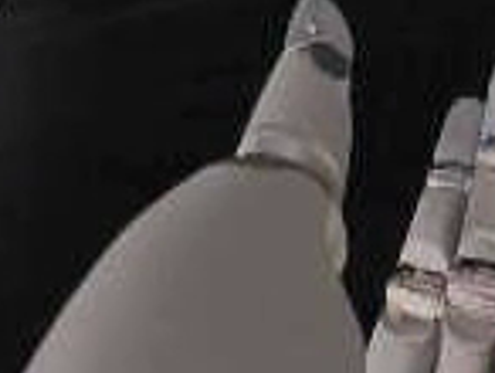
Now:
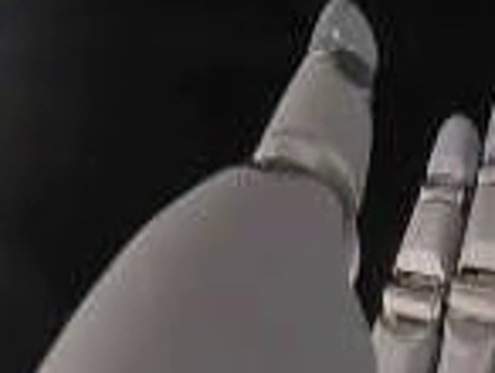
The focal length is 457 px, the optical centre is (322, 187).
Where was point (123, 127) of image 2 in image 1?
[48, 286]
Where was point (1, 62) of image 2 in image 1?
out of view
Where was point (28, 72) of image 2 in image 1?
out of view
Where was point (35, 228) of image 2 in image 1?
out of view
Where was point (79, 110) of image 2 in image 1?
[8, 257]
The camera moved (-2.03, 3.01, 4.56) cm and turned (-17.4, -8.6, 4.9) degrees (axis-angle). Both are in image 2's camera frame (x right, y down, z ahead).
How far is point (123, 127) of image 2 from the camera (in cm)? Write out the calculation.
Same point in image 1: (48, 286)
Lens distortion: too large to triangulate
Estimated depth ≈ 79.4 cm
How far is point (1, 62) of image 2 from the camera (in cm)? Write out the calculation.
Same point in image 1: out of view, so can't triangulate
Estimated depth ≈ 106.7 cm
